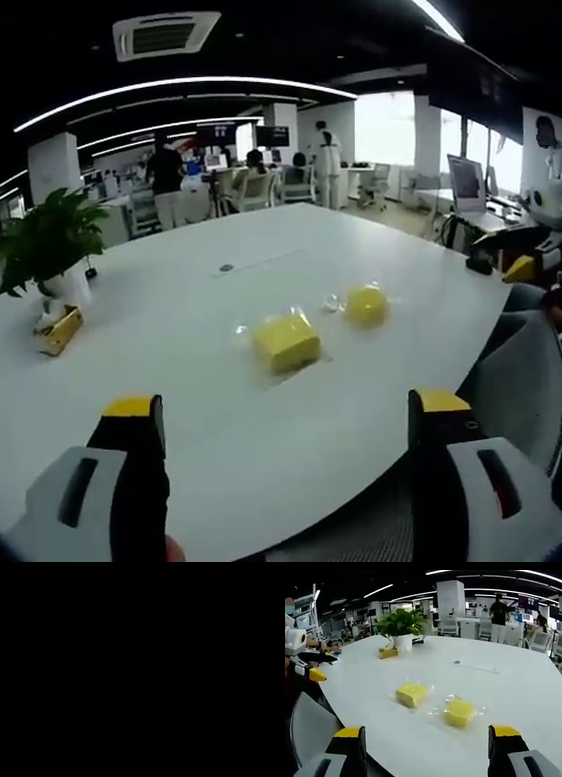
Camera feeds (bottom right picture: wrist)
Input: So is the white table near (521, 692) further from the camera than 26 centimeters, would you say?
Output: Yes.
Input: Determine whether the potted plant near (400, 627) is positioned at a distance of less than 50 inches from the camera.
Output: Yes.
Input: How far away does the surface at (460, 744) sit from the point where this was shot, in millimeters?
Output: Approximately 264 millimeters.
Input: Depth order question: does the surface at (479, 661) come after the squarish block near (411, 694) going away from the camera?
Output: Yes.
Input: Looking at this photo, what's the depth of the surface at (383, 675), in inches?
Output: Somewhere near 24.7 inches.
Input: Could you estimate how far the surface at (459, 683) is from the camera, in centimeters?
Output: About 50.0 centimeters from the camera.
